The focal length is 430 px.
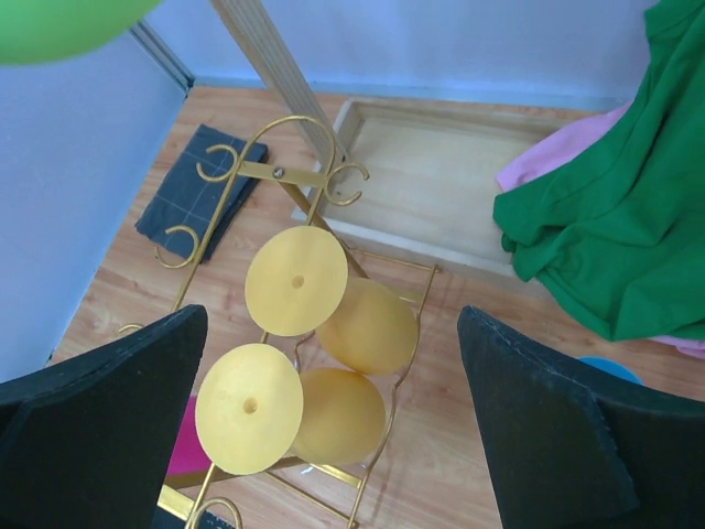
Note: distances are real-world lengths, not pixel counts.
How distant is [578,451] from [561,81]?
2.271 ft

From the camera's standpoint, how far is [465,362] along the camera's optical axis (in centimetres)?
14.5

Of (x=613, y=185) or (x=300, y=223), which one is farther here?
(x=300, y=223)

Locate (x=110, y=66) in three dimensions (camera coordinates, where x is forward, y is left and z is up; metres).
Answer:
(0.831, 0.467, 0.382)

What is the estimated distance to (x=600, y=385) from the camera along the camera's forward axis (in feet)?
0.27

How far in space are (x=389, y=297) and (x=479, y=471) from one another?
0.28 meters

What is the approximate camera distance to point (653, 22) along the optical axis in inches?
15.19

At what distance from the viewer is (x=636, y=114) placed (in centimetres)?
45.8

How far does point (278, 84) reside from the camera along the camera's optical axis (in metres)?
0.50

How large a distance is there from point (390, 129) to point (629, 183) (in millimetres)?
365

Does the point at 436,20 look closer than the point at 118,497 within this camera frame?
No

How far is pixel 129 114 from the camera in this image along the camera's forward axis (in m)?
0.89

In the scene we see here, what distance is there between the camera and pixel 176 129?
2.964 ft

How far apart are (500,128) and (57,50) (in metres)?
0.58

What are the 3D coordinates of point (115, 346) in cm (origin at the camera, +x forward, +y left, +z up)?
(10.4, 5.7, -2.1)

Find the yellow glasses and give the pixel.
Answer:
(295, 279)

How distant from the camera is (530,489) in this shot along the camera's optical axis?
0.09m
